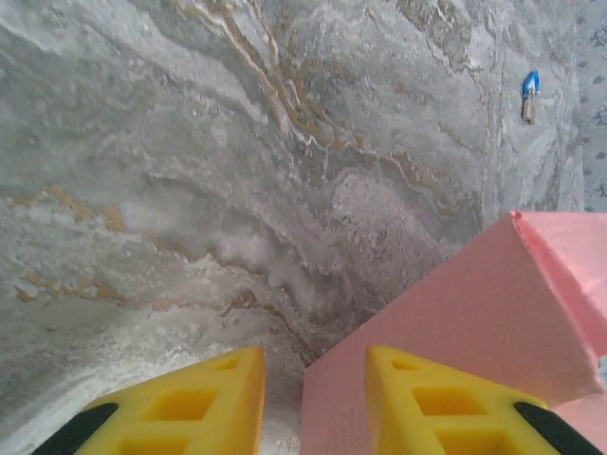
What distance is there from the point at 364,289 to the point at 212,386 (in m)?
0.12

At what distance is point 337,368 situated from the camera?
13.7cm

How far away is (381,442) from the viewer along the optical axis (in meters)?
0.07

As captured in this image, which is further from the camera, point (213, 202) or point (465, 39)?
point (465, 39)

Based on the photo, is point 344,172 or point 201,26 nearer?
point 201,26

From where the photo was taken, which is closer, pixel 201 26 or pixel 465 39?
pixel 201 26

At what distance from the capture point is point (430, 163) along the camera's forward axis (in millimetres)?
222

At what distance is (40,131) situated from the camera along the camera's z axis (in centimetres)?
8.9

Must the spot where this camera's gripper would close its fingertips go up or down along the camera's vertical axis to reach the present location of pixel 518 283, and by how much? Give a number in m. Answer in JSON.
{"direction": "up", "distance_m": 0.021}

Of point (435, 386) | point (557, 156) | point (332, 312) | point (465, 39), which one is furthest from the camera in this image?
point (557, 156)

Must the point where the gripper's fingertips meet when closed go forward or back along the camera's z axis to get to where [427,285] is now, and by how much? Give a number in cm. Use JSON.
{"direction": "forward", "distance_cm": 2.1}

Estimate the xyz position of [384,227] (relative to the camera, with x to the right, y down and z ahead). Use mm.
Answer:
(39, 0, 190)

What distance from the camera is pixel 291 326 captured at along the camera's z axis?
14.7 centimetres

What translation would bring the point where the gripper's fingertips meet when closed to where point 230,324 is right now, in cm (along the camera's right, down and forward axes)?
(-2.8, -0.2, 3.5)

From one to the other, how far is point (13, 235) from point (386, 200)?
6.00 inches

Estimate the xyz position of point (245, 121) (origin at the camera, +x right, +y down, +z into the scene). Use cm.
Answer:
(-2.2, -3.7, 13.0)

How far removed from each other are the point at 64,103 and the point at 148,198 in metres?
0.03

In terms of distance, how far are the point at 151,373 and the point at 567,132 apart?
0.55 m

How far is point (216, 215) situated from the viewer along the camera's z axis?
12.3 cm

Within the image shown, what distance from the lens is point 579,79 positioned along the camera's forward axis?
53.7 cm

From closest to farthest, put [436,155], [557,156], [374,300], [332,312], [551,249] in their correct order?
[551,249], [332,312], [374,300], [436,155], [557,156]

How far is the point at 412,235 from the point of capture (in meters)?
0.21

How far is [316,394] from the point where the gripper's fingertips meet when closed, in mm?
58

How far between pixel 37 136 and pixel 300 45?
0.327 feet

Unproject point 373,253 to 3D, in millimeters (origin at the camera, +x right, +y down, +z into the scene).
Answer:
(32, 13, 184)

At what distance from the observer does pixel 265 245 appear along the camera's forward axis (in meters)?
0.14

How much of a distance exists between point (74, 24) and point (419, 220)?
18.0cm
